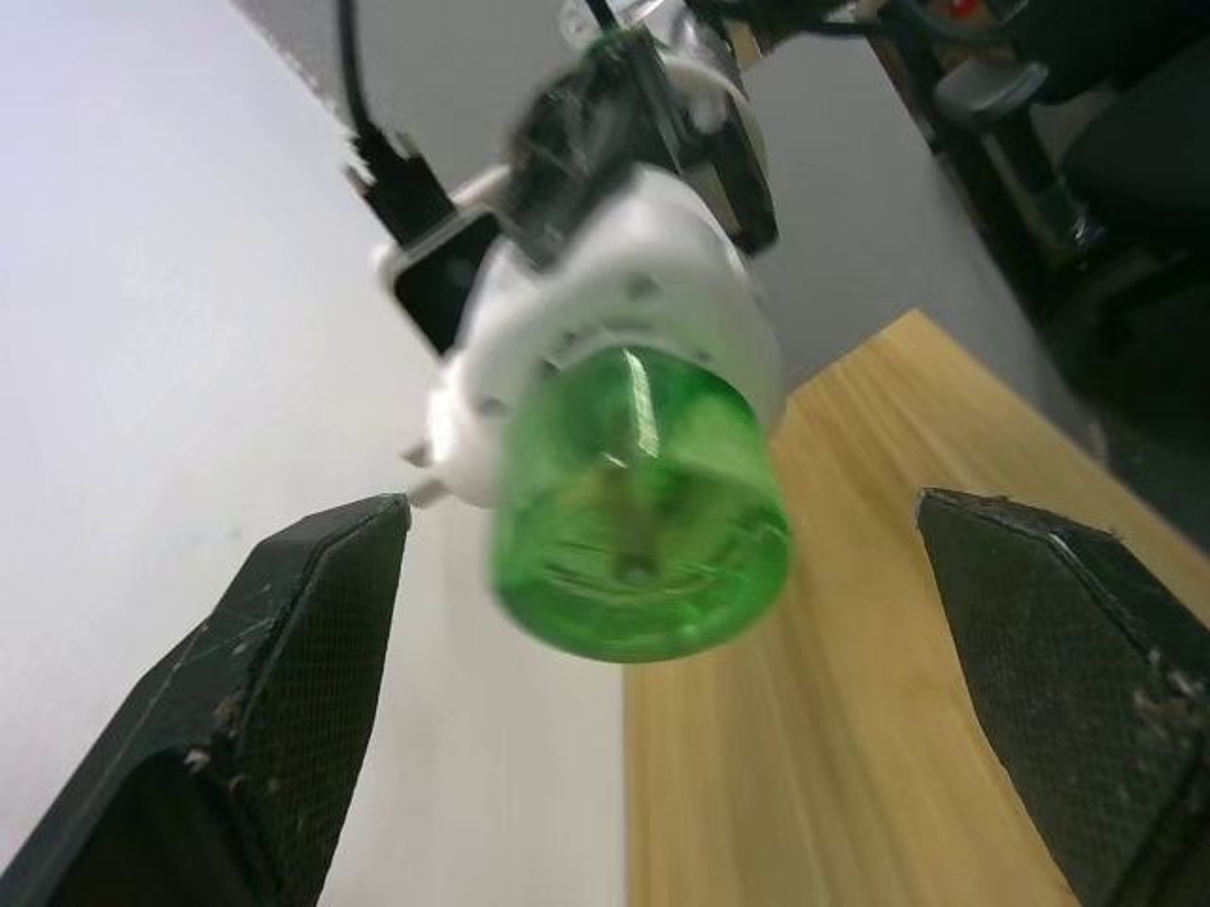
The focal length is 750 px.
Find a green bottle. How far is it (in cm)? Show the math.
Position in the image: (639, 543)
Endpoints: (641, 348), (641, 660)
Span in the image = 660 − 348 = 312 px
Real span ≈ 5.1 cm
Depth = focal length × real span / span in the image = 750 × 5.1 / 312 = 12.3 cm
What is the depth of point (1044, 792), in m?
0.08
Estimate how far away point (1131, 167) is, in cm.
87.9
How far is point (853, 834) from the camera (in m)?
0.33
